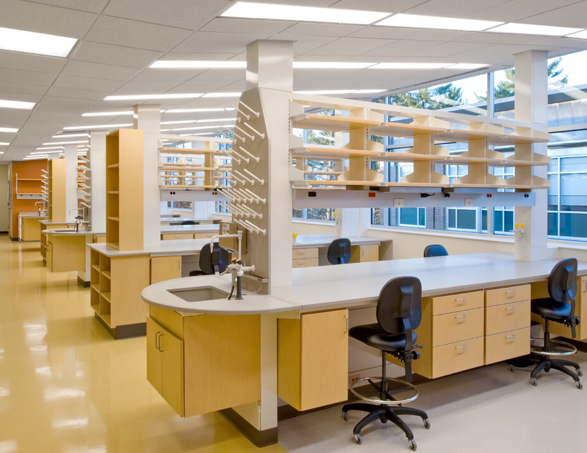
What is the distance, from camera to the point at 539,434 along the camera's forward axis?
10.9ft

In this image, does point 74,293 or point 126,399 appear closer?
point 126,399

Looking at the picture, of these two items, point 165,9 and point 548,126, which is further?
point 548,126

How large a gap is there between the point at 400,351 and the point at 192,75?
3455 mm

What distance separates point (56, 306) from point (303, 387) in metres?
5.36

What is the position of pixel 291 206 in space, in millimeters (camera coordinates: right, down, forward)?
(-12, -146, 3540)

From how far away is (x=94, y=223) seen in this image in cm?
829

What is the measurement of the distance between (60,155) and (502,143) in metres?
13.5

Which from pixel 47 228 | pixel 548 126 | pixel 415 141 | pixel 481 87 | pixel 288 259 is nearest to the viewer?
pixel 288 259

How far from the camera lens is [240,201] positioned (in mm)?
3703

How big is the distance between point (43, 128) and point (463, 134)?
715cm

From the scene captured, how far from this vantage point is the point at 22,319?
629cm

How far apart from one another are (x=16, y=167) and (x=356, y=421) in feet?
57.1

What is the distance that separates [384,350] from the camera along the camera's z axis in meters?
3.28

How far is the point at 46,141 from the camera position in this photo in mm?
10464

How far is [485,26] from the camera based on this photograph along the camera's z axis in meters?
3.95

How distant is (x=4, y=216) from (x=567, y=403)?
19.9 metres

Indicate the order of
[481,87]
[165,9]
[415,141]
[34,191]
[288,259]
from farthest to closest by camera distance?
1. [34,191]
2. [481,87]
3. [415,141]
4. [288,259]
5. [165,9]

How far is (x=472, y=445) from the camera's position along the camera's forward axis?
315 cm

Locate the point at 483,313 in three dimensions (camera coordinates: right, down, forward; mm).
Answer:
(1482, 675, 3820)

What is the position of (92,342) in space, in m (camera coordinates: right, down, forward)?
(-2.23, 1.29, 5.33)

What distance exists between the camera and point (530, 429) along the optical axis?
11.1ft

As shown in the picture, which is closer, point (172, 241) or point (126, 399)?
point (126, 399)
